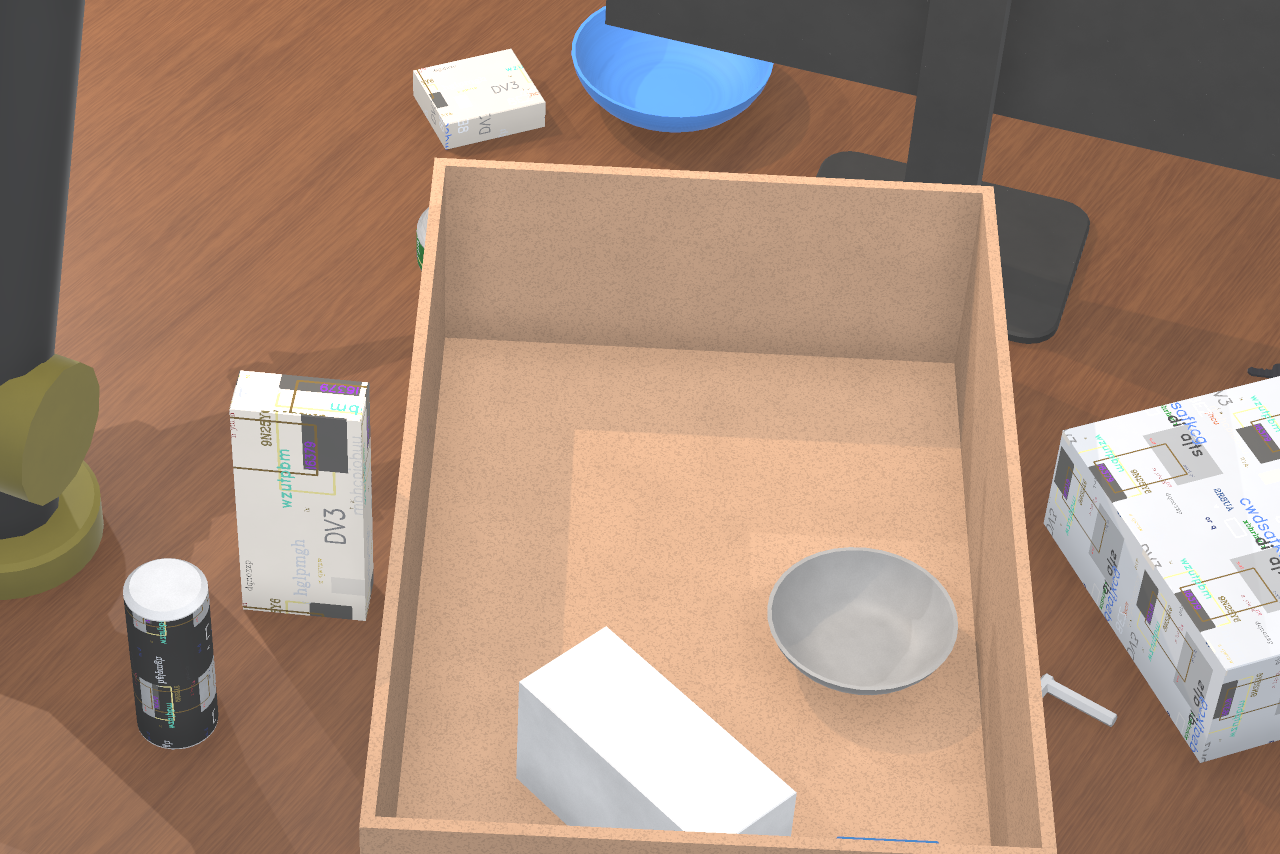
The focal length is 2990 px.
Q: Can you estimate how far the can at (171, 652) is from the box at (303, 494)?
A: 0.5ft
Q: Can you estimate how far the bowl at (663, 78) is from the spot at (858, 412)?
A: 1.4ft
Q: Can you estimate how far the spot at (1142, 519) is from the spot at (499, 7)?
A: 2.7ft
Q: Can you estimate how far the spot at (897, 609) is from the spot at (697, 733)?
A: 0.8ft
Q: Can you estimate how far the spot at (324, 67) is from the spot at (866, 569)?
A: 2.3ft
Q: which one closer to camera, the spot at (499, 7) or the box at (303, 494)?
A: The box at (303, 494)
